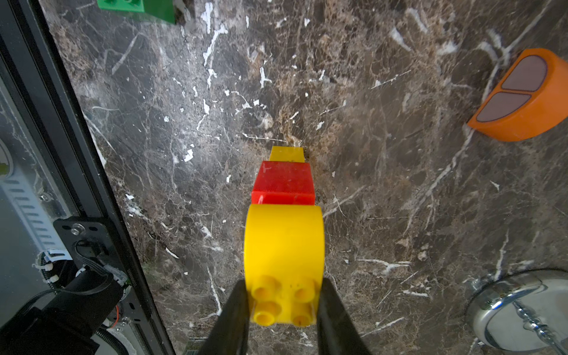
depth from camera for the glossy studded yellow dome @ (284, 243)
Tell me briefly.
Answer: The depth is 3.1 inches.
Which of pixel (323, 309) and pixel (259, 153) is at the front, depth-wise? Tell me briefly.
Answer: Pixel (323, 309) sits closer.
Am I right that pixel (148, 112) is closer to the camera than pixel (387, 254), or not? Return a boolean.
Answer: true
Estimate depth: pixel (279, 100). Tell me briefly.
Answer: Approximately 7.4 inches.
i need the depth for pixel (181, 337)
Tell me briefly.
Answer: It's 14.5 inches away.
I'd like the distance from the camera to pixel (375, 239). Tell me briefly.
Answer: It's roughly 9.9 inches from the lens.
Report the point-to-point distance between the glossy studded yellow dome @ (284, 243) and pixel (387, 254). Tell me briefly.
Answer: Somewhere around 9.4 inches.
